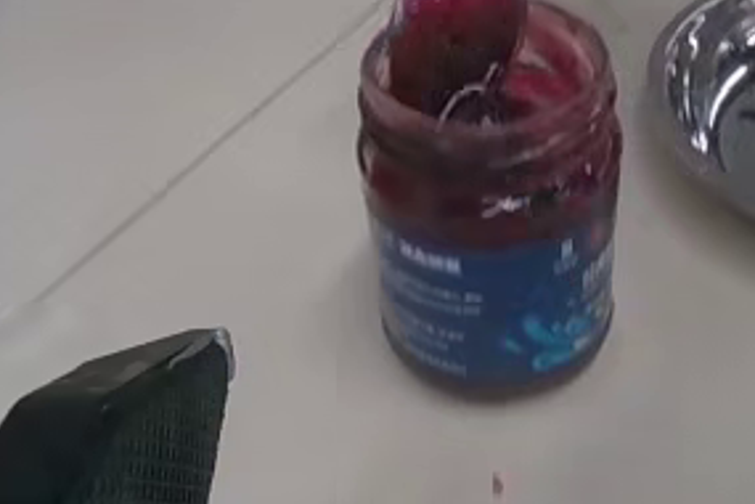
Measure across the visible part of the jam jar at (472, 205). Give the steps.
Real size: about 5.4 cm
Edge pixels: (373, 220), (619, 184)
Size in the image = sqrt((619 - 373)^2 + (220 - 184)^2) = 249 px
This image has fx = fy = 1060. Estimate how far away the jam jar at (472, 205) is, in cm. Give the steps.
Depth = focal length * real size / size in the image = 1060 * 5.4 / 249 = 23.0 cm
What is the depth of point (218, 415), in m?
0.10
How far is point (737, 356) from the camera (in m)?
0.26
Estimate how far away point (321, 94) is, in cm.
34.6
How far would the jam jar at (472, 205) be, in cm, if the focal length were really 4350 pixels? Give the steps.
Depth = focal length * real size / size in the image = 4350 * 5.4 / 249 = 94.3 cm
